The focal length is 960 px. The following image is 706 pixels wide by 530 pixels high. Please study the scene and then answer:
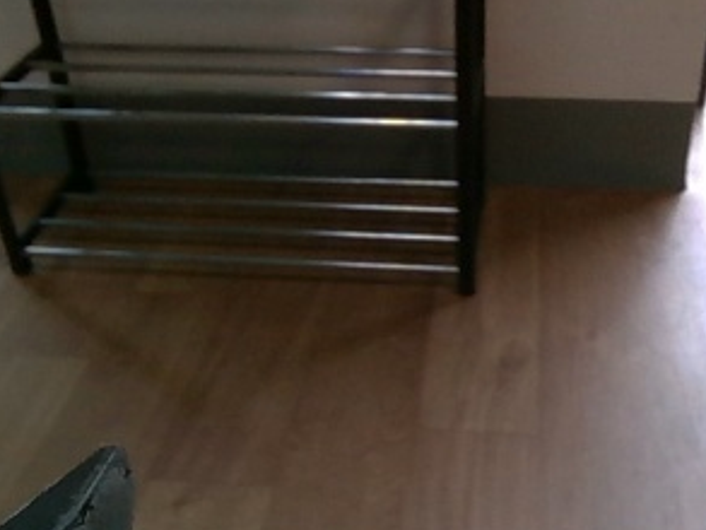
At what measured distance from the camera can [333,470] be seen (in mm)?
795

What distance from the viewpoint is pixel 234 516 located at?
76.3 cm

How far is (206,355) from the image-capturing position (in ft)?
3.079

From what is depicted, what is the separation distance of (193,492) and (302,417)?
115 mm

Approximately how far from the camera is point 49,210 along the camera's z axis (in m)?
1.182

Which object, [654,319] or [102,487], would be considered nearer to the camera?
[102,487]

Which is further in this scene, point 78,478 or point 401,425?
point 401,425

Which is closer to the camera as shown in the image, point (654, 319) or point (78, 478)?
point (78, 478)

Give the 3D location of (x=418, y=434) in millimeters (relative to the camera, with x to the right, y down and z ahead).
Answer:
(57, 146, 821)

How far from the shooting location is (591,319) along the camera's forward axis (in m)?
0.941

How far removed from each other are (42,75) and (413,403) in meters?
0.659

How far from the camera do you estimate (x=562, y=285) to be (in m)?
0.994

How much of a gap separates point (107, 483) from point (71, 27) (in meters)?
1.174

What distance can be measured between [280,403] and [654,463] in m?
0.329

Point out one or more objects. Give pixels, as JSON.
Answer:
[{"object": "grey baseboard", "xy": [584, 138]}]

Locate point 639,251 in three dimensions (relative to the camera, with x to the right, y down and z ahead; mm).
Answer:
(318, -15, 1038)

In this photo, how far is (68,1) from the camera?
1167mm

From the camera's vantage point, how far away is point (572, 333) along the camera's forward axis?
0.920 m
